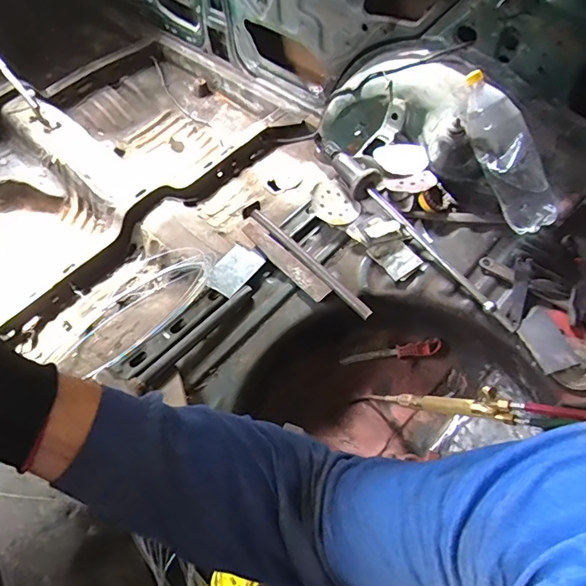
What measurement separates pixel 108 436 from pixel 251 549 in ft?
0.432

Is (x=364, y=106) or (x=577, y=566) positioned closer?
(x=577, y=566)

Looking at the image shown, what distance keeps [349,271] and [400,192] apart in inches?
8.53

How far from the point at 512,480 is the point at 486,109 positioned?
842 millimetres

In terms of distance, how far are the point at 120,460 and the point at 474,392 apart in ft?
2.745

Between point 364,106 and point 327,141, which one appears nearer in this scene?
point 364,106

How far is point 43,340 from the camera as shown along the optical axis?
4.108 feet

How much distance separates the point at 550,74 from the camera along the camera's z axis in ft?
2.921

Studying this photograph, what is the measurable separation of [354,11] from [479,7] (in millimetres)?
358

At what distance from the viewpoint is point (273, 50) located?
5.077 ft

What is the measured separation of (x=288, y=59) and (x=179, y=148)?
501mm

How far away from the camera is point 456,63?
103.4 cm

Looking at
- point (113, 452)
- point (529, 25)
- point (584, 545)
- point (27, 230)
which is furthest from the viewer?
point (27, 230)

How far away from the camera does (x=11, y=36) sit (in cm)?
171.8

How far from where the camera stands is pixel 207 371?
890 millimetres

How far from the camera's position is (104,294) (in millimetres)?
1324

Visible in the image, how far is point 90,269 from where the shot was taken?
4.395 ft

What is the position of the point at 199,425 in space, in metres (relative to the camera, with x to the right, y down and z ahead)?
(-0.070, 0.100, 0.353)

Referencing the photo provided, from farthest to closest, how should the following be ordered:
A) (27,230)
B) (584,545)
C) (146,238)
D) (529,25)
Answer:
1. (27,230)
2. (146,238)
3. (529,25)
4. (584,545)

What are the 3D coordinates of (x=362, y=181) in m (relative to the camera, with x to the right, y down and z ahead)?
(0.153, -0.247, 1.037)

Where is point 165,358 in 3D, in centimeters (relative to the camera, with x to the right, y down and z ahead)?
(-24.7, 12.7, 91.0)

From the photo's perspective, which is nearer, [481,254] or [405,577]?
[405,577]

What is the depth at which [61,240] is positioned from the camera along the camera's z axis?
1.521 metres
